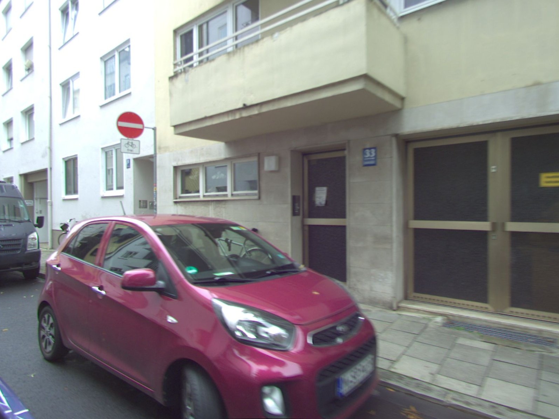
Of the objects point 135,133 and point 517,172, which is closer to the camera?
point 517,172

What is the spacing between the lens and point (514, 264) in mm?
4115

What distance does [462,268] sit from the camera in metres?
4.47

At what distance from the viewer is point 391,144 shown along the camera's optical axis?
4.72m

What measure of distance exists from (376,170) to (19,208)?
27.3 ft

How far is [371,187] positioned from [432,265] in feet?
4.14

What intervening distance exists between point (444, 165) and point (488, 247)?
3.63 feet

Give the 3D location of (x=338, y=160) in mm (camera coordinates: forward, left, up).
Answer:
(5531, -925, 752)

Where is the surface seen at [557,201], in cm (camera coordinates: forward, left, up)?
(393, -305, 8)

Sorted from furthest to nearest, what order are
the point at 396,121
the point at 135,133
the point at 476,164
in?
1. the point at 135,133
2. the point at 396,121
3. the point at 476,164

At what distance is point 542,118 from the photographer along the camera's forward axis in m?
3.94

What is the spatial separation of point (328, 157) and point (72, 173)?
10.6m

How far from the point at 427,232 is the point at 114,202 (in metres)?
8.62

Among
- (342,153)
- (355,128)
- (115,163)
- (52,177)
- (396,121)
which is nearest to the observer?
(396,121)

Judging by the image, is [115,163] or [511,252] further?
[115,163]

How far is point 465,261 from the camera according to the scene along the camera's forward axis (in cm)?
446

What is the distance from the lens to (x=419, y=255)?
4769 mm

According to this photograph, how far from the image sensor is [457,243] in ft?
14.5

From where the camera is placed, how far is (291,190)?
5780 millimetres

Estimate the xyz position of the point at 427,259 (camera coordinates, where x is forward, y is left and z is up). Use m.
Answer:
(4.71, -1.97, -0.66)

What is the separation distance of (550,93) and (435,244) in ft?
6.70

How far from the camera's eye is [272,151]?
6.02 m

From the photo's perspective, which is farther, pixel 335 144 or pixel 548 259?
pixel 335 144
